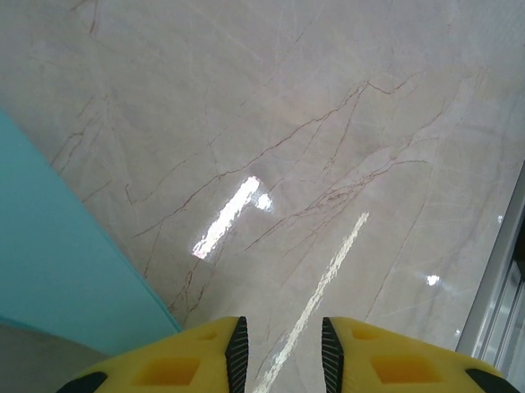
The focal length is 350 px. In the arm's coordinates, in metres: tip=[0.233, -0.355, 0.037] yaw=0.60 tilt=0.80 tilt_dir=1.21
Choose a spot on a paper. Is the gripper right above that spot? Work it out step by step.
Paper: at (54, 263)
Spot straight below the gripper: (241, 314)
Gap right in the picture ≈ -0.050 m
Gap up in the picture ≈ 0.024 m
Picture right, in the arm's axes = (cos(yaw), sin(yaw)) = (cos(0.60), sin(0.60)) = (0.825, 0.565)
Picture up, in the arm's axes = (-sin(yaw), cos(yaw)) = (-0.565, 0.825)
Move = gap right × picture right + gap up × picture up = -0.050 × (0.825, 0.565) + 0.024 × (-0.565, 0.825) = (-0.055, -0.008) m
Goal = tip + move = (0.233, -0.355) + (-0.055, -0.008) = (0.178, -0.363) m
Length of the move = √((-0.055)² + (-0.008)²) = 0.056 m
Lined up (within 0.02 m)? 0.056 ≥ 0.02, so no
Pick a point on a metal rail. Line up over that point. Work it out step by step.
Metal rail: at (515, 272)
Spot straight below the gripper: (241, 314)
Gap right in the picture ≈ 0.255 m
Gap up in the picture ≈ -0.028 m (measured parallel to the ground, though from here the point appears above the landing spot)
Picture right, in the arm's axes = (cos(yaw), sin(yaw)) = (cos(0.60), sin(0.60)) = (0.825, 0.565)
Picture up, in the arm's axes = (-sin(yaw), cos(yaw)) = (-0.565, 0.825)
Move = gap right × picture right + gap up × picture up = 0.255 × (0.825, 0.565) + (-0.028) × (-0.565, 0.825) = (0.226, 0.121) m
Goal = tip + move = (0.233, -0.355) + (0.226, 0.121) = (0.459, -0.234) m
Length of the move = √(0.226² + 0.121²) = 0.256 m
Already lined up (within 0.02 m)? 0.256 ≥ 0.02, so no
